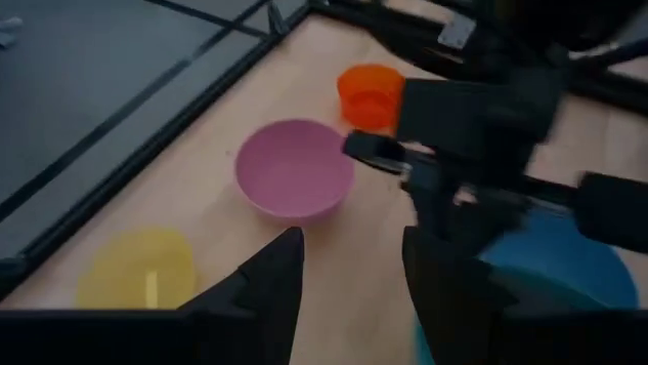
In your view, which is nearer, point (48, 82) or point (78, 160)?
point (78, 160)

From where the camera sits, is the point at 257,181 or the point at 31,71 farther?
the point at 31,71

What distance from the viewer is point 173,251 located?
410mm

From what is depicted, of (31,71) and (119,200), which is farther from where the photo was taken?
(31,71)

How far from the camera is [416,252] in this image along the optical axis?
93mm

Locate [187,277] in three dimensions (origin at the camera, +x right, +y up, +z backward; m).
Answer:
(-0.163, -0.113, -0.395)

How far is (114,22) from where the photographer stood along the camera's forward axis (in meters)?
2.034

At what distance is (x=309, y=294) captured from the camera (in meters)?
0.388

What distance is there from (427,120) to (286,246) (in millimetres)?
115

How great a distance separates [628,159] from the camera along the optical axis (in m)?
0.524

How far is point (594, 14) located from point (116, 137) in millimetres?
1712

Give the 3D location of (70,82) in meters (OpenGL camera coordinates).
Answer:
(-1.299, 0.511, -1.691)

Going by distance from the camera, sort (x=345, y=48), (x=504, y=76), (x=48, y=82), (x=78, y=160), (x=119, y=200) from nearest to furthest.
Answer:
(x=504, y=76) < (x=119, y=200) < (x=345, y=48) < (x=78, y=160) < (x=48, y=82)

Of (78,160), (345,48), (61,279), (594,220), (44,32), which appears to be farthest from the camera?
(44,32)

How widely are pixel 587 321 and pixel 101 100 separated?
77.97 inches

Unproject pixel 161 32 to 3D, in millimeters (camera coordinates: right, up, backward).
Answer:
(-976, 900, -1987)

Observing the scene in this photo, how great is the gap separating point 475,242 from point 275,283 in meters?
0.164

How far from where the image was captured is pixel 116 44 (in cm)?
189.4

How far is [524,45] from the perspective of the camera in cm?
18.0

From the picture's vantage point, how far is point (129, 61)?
1.811 meters

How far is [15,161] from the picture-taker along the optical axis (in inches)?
54.64

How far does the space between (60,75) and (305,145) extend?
1910mm

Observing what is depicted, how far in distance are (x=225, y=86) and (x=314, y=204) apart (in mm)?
291
